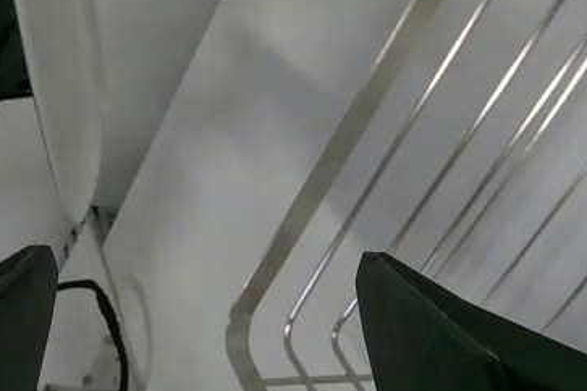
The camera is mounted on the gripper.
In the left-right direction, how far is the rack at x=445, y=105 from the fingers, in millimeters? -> 146mm right
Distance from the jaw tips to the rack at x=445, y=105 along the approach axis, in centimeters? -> 20.4cm
